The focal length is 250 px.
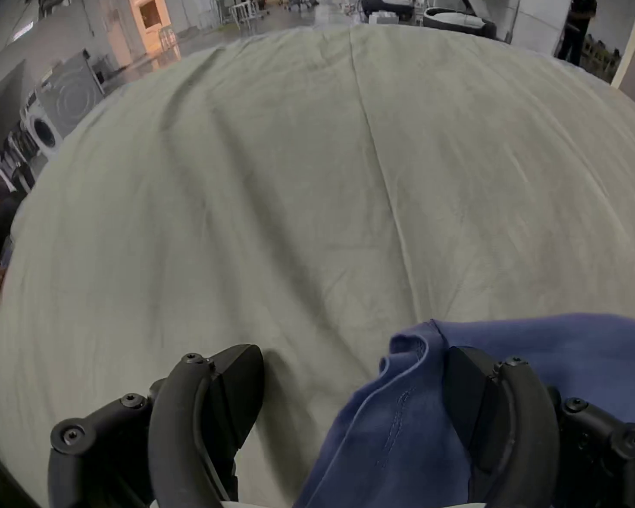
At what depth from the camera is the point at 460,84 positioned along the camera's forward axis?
0.22 metres

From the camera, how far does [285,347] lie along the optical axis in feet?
0.39

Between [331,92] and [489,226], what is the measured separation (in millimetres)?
201

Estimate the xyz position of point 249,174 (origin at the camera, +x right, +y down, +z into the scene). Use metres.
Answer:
(-0.051, -0.057, 0.169)

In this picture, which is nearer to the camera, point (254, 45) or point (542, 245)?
point (542, 245)

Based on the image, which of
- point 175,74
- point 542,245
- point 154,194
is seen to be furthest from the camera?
point 175,74

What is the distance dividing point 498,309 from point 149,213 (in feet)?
0.81

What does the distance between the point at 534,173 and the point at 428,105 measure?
0.12m

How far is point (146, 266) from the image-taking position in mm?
146

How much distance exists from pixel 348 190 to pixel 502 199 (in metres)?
0.11

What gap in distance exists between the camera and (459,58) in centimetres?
26.7

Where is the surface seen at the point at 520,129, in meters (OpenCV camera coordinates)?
(0.203, -0.127, 0.169)

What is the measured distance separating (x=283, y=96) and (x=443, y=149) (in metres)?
0.17

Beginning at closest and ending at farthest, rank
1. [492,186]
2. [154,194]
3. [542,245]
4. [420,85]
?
[542,245] → [492,186] → [154,194] → [420,85]

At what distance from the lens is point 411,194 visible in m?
0.14

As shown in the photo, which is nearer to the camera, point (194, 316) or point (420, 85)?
point (194, 316)

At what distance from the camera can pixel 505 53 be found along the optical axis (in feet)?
1.01

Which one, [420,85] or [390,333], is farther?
[420,85]

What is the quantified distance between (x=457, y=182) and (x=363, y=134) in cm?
8.3

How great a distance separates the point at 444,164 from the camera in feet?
0.51

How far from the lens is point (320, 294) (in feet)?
0.41

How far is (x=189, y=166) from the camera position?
0.19 m

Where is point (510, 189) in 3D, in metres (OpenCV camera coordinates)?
(0.139, -0.046, 0.137)
